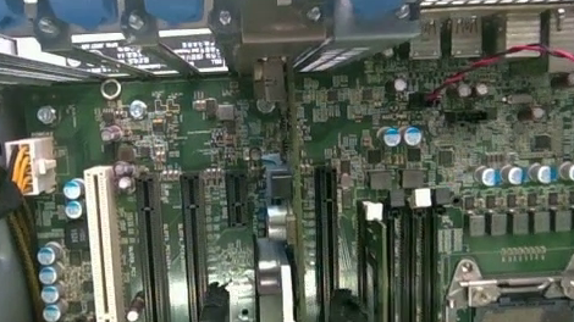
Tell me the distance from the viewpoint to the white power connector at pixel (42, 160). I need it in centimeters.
~20.3 centimetres
